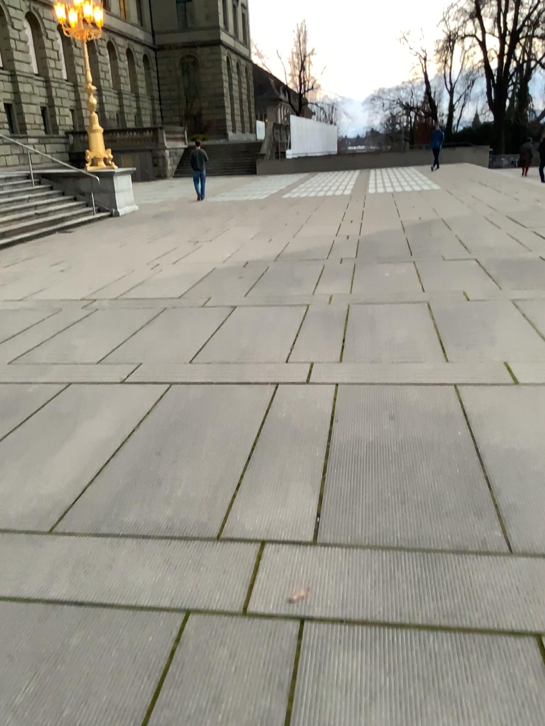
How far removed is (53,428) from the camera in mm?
3564

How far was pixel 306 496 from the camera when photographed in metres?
2.70

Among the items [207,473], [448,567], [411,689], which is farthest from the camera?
[207,473]

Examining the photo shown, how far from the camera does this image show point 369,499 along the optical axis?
105 inches

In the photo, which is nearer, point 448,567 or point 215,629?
point 215,629

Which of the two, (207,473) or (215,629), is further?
(207,473)

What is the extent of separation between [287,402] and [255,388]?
0.33m

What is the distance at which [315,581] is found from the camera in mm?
2172

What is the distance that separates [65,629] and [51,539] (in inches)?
22.5

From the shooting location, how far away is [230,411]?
3645mm

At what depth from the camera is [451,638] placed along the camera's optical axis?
190 cm

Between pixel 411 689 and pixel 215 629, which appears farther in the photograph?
pixel 215 629

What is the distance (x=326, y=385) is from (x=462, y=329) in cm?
147

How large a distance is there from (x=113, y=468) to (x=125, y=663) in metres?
1.30

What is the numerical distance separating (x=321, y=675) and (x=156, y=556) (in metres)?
0.85

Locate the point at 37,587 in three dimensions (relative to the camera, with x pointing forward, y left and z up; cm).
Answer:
(222, 87, -86)

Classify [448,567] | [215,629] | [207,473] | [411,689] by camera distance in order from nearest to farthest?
[411,689] → [215,629] → [448,567] → [207,473]

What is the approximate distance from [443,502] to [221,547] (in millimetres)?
977

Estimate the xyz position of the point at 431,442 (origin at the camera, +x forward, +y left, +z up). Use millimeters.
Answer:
(3127, -832, -454)

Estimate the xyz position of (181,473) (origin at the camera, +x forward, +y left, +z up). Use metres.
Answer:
(2.96, 0.44, -0.58)

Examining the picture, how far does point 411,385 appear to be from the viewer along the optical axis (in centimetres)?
383

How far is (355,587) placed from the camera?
2135mm

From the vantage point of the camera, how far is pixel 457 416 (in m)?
3.39
